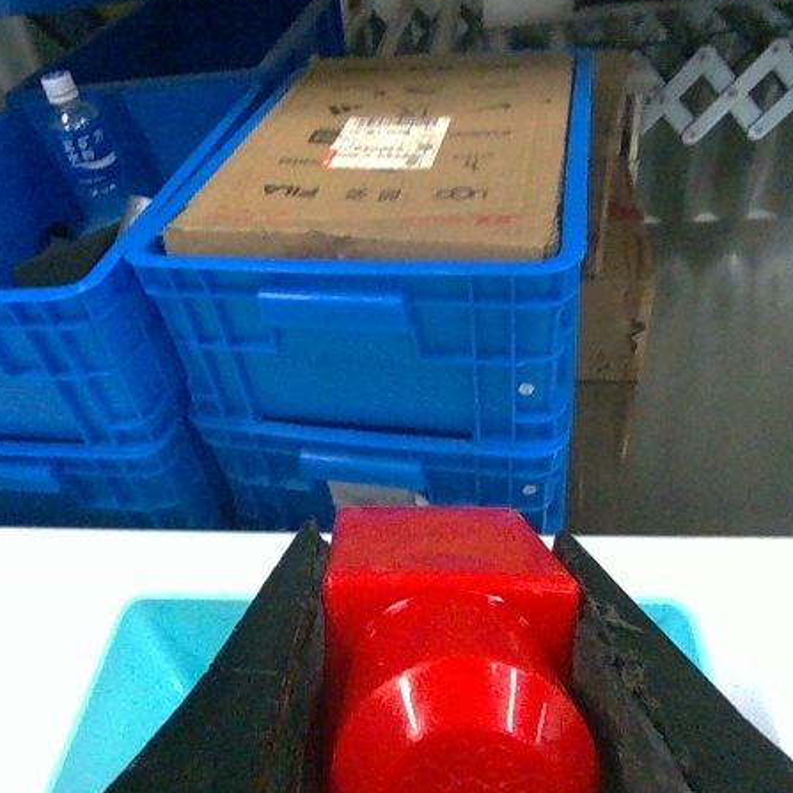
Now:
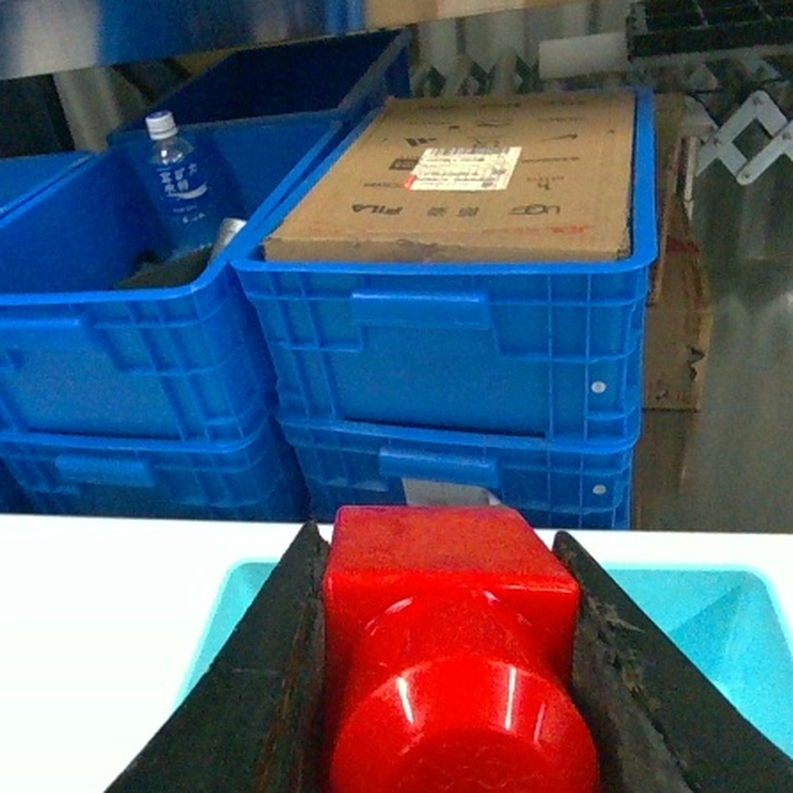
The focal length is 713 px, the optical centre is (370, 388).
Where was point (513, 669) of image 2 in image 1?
on the gripper
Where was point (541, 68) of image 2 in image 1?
[486, 16]
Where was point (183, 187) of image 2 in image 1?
[88, 156]
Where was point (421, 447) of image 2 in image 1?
[343, 449]
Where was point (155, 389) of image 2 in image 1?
[51, 393]
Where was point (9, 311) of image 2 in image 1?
out of view
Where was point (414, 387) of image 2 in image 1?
[333, 388]
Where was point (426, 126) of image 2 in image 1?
[350, 92]
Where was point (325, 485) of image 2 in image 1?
[247, 484]
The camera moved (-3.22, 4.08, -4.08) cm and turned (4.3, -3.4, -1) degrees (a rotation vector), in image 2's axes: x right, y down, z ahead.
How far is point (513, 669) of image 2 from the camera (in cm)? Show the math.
Same point in image 1: it moves with the camera, so can't triangulate
Estimated depth ≈ 7.1 cm
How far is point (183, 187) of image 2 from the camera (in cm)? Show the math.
Same point in image 1: (88, 156)
Lens distortion: small
Corrected for the turn = (88, 156) rotated by (-4.3, 3.4, 1) degrees = (145, 214)
Parallax in x = 145 - 183 = -38 px
Pixels from centre = 145 - 370 = -225 px
Depth = (focal length · move right - pixels from centre · move ahead) / parallax = (713 · (-3.22) - (-225) · (-4.08)) / (-38) = (-2295.86 - 918) / (-38) = -3213.86 / (-38) = 84.6 cm
